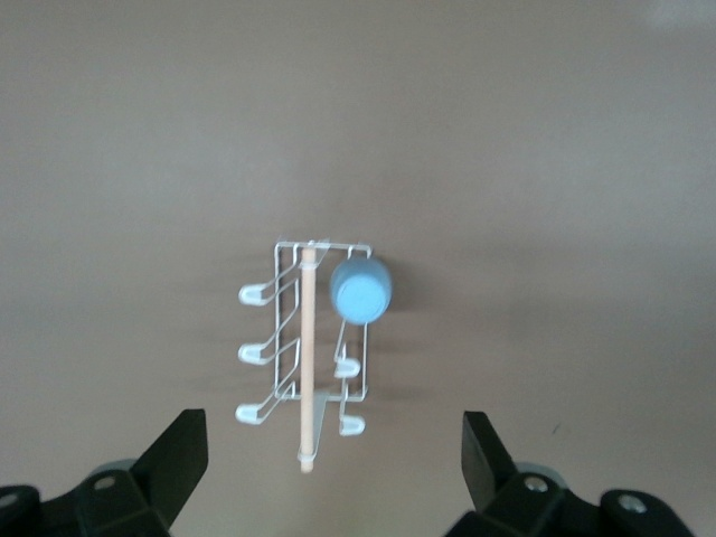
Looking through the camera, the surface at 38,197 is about 61cm away.
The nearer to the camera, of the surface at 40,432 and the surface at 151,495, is the surface at 151,495.
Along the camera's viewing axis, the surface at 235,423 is 66cm out.
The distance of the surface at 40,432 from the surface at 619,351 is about 89cm.
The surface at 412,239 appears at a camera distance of 61cm.
